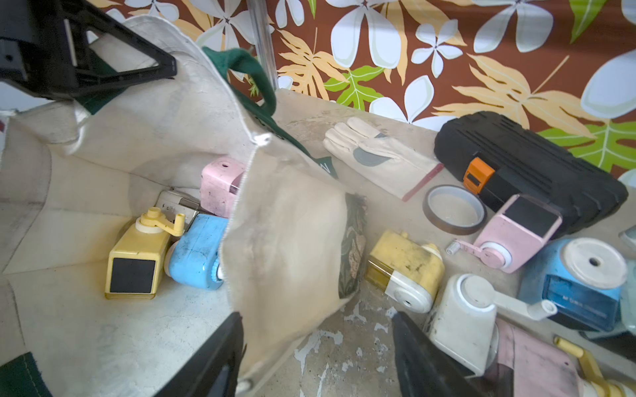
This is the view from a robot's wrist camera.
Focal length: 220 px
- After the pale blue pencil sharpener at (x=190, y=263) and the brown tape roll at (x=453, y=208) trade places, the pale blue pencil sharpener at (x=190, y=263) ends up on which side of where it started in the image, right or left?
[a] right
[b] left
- [a]
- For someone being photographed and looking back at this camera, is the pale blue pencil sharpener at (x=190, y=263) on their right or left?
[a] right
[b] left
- [a]
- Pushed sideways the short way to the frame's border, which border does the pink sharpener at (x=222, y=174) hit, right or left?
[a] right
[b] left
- [b]
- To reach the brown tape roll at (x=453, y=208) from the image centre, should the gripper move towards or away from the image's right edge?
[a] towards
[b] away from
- [a]
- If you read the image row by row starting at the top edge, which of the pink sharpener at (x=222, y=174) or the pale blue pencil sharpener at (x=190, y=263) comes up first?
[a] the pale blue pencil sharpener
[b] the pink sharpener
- [b]
